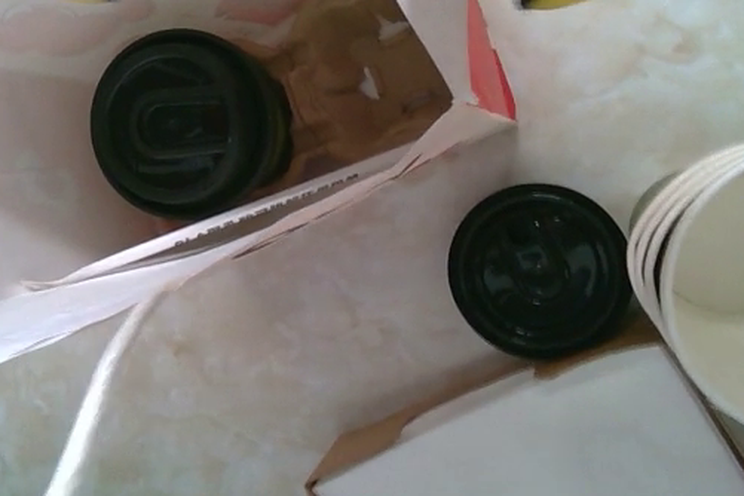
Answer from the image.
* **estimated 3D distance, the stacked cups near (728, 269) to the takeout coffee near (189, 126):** 24.7 cm
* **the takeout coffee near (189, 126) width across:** 9.0 cm
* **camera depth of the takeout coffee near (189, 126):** 26.4 cm
